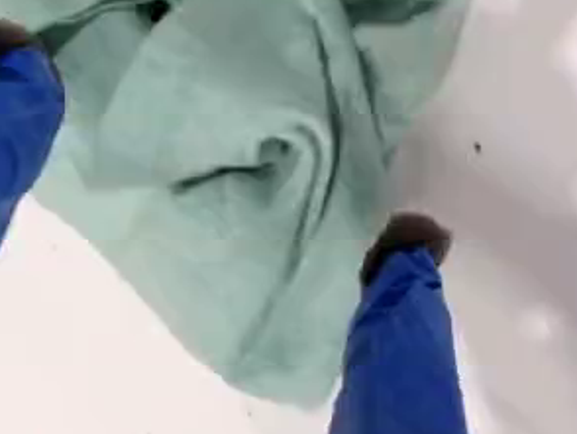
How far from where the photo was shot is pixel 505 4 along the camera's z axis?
29.4 centimetres

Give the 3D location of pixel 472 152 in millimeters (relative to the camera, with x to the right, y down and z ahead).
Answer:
(59, -21, 308)

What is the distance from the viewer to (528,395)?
31.3cm

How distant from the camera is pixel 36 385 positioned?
1.416 ft

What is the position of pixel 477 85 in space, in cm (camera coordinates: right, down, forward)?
(5.9, -4.1, 30.3)

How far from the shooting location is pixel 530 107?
0.970 feet

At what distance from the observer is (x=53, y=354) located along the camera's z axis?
0.422m

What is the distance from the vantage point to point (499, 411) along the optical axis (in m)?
0.319

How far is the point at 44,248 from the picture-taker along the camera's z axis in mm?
412

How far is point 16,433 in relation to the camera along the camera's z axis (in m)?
0.444

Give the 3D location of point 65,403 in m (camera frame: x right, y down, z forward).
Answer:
(-0.097, 0.082, 0.424)

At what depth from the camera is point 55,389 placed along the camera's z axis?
42.6cm
